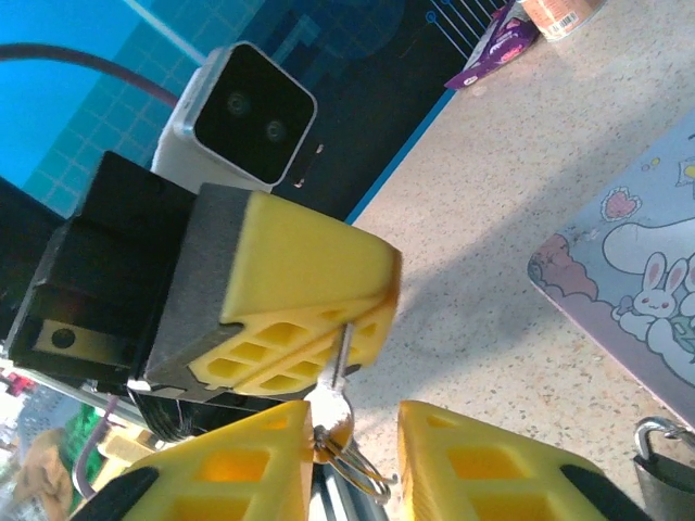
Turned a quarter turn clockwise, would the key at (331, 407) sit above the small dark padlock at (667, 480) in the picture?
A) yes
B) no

A) yes

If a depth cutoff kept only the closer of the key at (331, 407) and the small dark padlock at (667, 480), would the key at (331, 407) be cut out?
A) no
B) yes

A) no

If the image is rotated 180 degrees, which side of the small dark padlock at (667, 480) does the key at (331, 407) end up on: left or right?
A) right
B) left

A) right

